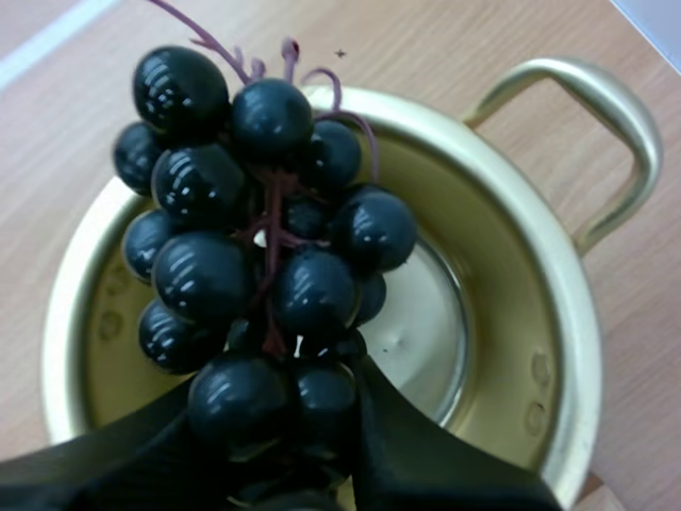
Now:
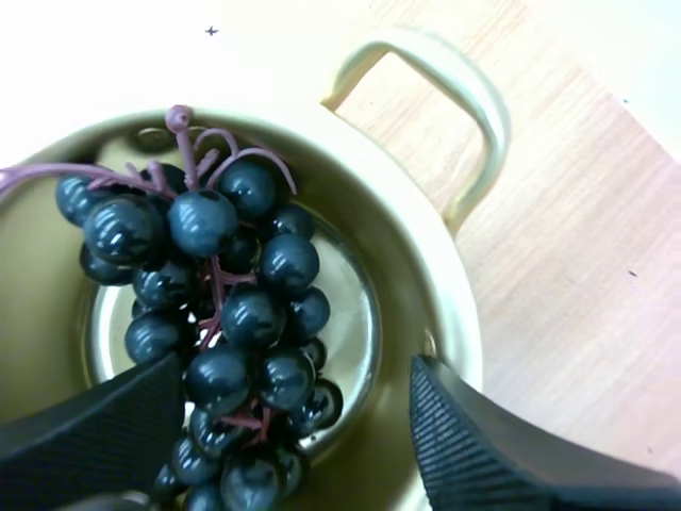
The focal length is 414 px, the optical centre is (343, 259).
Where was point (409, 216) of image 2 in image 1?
[546, 235]
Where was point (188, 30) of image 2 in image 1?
[320, 50]
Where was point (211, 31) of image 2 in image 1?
[340, 53]
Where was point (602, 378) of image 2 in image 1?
out of view
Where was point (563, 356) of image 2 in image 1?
[664, 407]
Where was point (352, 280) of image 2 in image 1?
[449, 298]
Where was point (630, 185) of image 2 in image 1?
out of view
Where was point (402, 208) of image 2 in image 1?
[540, 226]
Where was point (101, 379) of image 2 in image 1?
hidden
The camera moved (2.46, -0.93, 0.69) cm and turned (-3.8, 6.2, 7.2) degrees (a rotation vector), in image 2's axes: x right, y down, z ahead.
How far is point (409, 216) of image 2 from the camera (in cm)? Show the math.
Match in image 1: (546, 235)
Lens distortion: small
Without the rotation = (546, 235) rotated by (3.8, -6.2, -7.2) degrees = (488, 187)
Disparity in x = 488 - 409 = 79 px
Pixels from centre = 488 - 343 = 145 px
Depth = (focal length × move right - pixels from centre × move ahead) / disparity = (414 × 2.46 - 145 × 0.69) / 79 = (1018.44 - 100.05) / 79 = 918.39 / 79 = 11.6 cm
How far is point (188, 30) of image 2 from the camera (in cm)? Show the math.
Match in image 1: (320, 50)
Lens distortion: small
Without the rotation = (320, 50) rotated by (3.8, -6.2, -7.2) degrees = (244, 18)
Disparity in x = 244 - 188 = 56 px
Pixels from centre = 244 - 343 = -99 px
Depth = (focal length × move right - pixels from centre × move ahead) / disparity = (414 × 2.46 - (-99) × 0.69) / 56 = (1018.44 - (-68.31)) / 56 = 1086.75 / 56 = 19.4 cm
